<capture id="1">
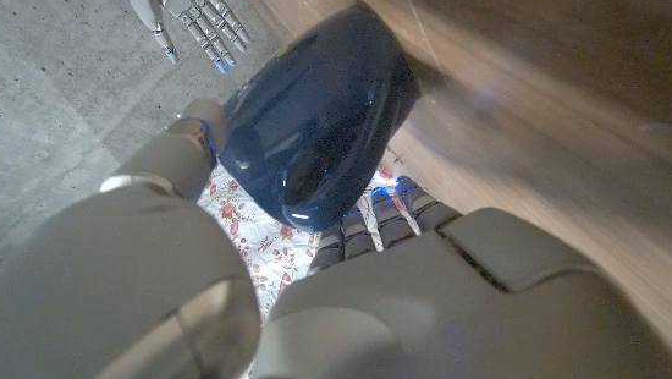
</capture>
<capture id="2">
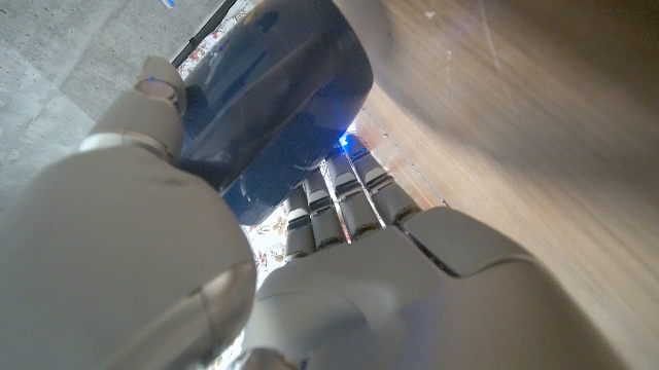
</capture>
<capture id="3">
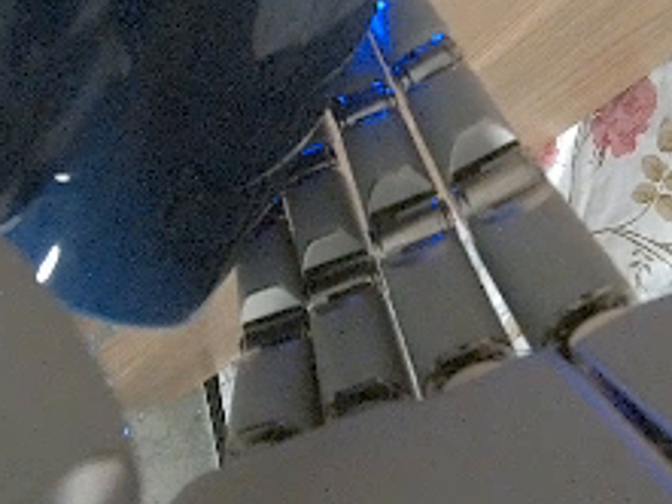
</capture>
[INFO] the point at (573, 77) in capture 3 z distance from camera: 500 millimeters
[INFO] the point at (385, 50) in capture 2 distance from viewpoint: 148 millimeters
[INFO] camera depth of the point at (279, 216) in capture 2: 648 millimeters
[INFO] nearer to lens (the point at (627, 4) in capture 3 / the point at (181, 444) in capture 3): the point at (627, 4) in capture 3
